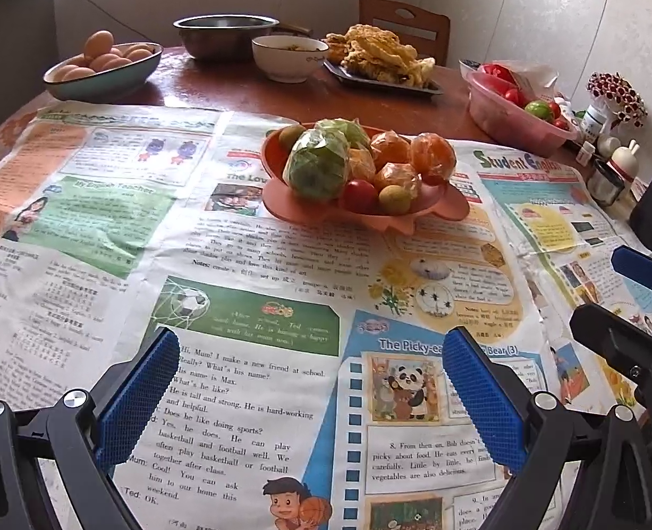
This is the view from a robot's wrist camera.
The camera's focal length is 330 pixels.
Is the newspaper located at (225, 393) nearer the camera than the point at (412, 0), or is it the reverse?

newspaper located at (225, 393)

In three-dimensional space, how far apart are the point at (412, 0) and the newspaper located at (225, 393) in centimeters? Leave out the unit.

165.0

Camera-wise, the point at (386, 406) or the point at (119, 377), which is closer?

point at (119, 377)

what's the real distance the point at (339, 38) to the point at (466, 213)
Measure in centimeters. Leave out the unit.

53.4

At what distance from the camera does the point at (132, 145) appear in centimeters? Leave out the unit.

26.4

Distance, the point at (132, 145) to the point at (420, 353) in centimeters? Leave out the unit.

30.7

